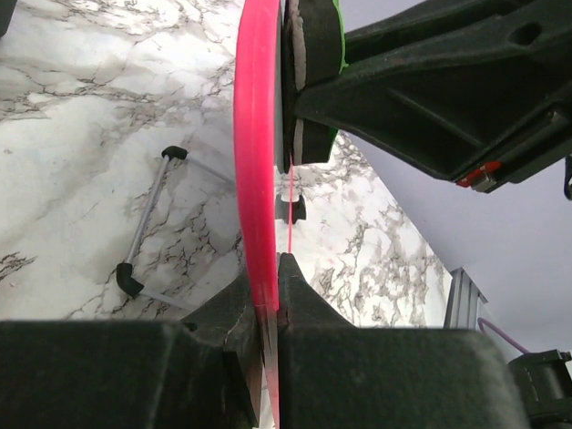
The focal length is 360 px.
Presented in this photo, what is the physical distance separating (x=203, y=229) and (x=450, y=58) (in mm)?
258

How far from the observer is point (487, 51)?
0.115m

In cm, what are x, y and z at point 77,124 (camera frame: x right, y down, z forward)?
(-17.2, -7.4, 29.4)

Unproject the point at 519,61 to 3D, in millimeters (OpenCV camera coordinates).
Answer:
(81, -53, 121)

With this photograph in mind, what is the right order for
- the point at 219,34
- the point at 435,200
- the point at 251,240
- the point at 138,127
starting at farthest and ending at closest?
the point at 435,200 > the point at 219,34 > the point at 138,127 > the point at 251,240

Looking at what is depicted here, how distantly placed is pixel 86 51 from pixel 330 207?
333mm

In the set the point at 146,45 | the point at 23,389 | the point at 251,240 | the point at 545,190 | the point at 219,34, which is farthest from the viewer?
the point at 545,190

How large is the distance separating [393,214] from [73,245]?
517 mm

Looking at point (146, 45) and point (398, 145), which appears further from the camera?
point (146, 45)

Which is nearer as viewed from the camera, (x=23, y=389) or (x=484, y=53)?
(x=23, y=389)

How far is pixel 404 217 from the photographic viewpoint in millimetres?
666

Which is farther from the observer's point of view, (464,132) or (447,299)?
(447,299)

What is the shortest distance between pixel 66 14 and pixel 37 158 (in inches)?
6.99

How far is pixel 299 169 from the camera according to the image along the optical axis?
1.619 feet

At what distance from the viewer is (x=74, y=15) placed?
0.350 meters

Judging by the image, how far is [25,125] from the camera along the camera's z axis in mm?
265

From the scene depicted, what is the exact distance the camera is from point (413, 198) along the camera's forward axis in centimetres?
69.2

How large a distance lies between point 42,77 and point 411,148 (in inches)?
11.89

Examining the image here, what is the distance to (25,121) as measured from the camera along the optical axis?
0.870 ft

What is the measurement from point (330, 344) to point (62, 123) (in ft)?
1.058

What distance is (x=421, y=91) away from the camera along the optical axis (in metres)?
0.135

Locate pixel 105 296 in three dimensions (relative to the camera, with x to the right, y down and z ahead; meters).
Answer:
(-0.124, 0.056, 0.244)

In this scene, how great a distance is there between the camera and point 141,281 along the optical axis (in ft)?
0.877
